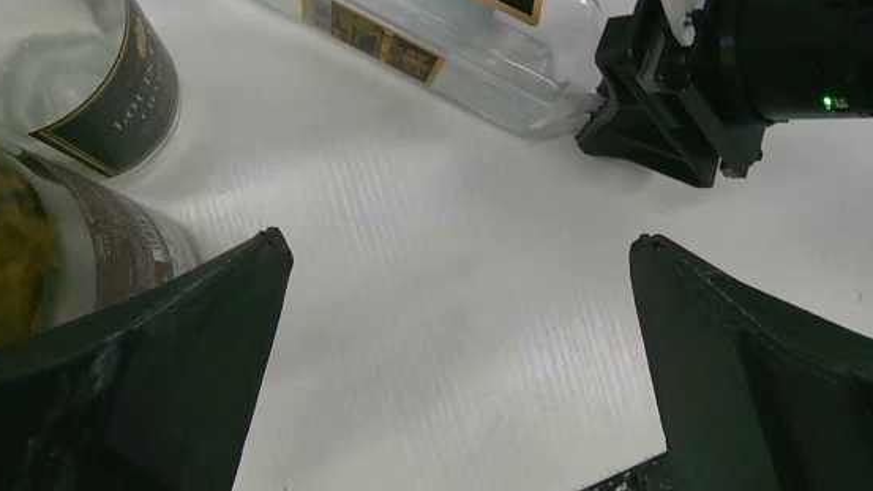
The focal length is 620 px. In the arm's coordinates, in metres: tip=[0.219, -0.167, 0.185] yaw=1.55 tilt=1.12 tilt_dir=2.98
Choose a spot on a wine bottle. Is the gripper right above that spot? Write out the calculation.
Wine bottle: pixel (78, 76)
Spot straight below the gripper: (379, 280)
Error right in the image ≈ -0.105 m
Error up in the image ≈ 0.054 m
Image right, in the arm's axes = (cos(yaw), sin(yaw)) = (cos(1.55), sin(1.55)) = (0.021, 1.000)
Image up, in the arm's axes = (-sin(yaw), cos(yaw)) = (-1.000, 0.021)
Move = error right × image right + error up × image up = -0.105 × (0.021, 1.000) + 0.054 × (-1.000, 0.021) = (-0.056, -0.104) m
New position = tip + move = (0.219, -0.167) + (-0.056, -0.104) = (0.163, -0.271) m
Distance to move = √((-0.056)² + (-0.104)²) = 0.118 m
Lined up (within 0.02 m)? 0.118 ≥ 0.02, so no
